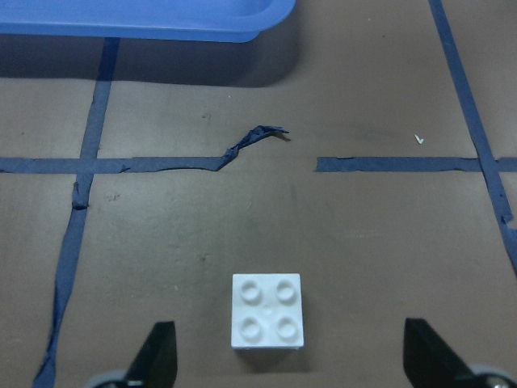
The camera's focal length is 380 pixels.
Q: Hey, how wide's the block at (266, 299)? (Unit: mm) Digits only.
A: 31
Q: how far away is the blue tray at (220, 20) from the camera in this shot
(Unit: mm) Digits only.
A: 229
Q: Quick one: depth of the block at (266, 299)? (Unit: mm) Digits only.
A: 172
